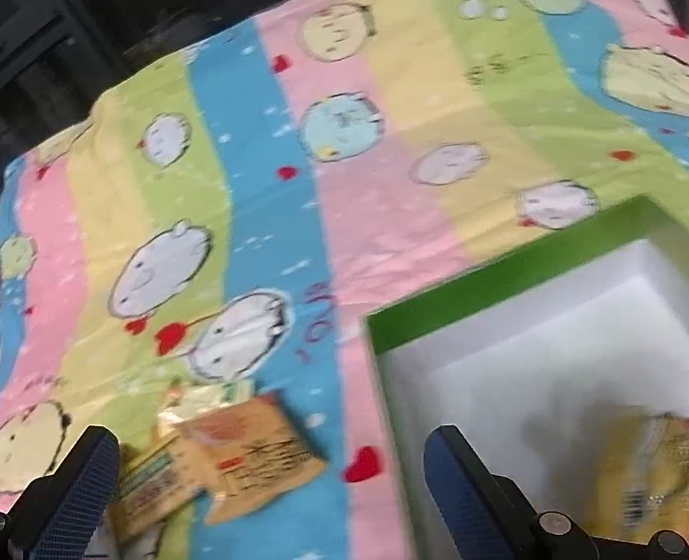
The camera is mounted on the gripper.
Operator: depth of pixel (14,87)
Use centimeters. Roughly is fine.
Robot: 98
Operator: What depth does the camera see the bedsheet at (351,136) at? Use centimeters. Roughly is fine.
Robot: 57
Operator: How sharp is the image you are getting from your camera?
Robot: It is rather soft and blurry, so fine details and small print are hard to make out.
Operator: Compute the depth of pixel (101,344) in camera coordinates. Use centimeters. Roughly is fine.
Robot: 48
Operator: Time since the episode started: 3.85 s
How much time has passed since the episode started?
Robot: 3.85 s
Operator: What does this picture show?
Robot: It shows a robot gripper above a colorful striped cartoon cloth with small packets on it and a green-rimmed white box holding another packet.
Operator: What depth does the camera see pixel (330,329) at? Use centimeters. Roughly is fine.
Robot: 37
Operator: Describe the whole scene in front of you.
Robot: A cloth with pink, blue, green and yellow stripes, covered in cartoon animal faces and red hearts, is spread out below me. A few small wrapped packets lie on it near my gripper, and to the right is an open box with a green rim and a white inside, holding a yellowish packet. The background at the top left is dark.
